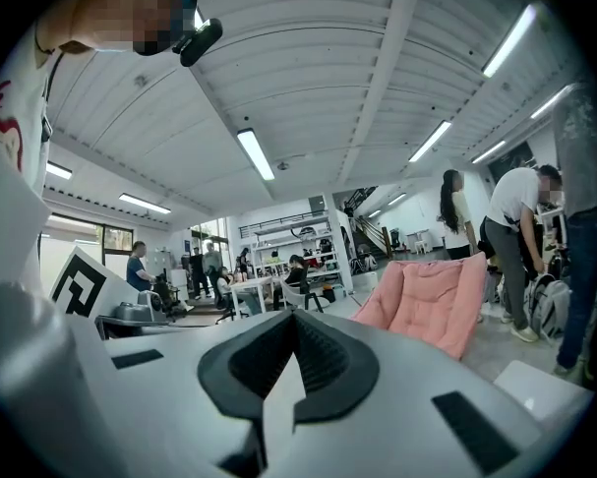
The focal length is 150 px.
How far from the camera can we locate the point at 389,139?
2412mm

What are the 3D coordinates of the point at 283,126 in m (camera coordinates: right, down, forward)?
(-0.219, -1.729, 1.961)

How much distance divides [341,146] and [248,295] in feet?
11.41

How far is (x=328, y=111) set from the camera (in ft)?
5.84

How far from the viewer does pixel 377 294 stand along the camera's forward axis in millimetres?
888

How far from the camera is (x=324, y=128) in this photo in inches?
83.07

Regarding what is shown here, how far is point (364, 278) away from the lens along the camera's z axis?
3.35 meters

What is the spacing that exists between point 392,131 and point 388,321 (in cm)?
316.1

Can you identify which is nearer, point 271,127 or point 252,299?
point 271,127

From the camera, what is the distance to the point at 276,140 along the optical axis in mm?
2221

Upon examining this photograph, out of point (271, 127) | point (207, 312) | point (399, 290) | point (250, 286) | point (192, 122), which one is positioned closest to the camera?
point (399, 290)

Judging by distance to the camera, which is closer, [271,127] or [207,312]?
[271,127]

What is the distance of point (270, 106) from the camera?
158.2cm

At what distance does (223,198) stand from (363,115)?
3.56 m

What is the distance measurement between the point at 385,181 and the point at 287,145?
3171mm

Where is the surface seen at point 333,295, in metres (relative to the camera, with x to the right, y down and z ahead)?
(0.761, 1.211, 3.044)

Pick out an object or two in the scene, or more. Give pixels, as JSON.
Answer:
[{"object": "pink sofa", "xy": [436, 303]}]

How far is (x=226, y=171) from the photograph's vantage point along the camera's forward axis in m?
2.64
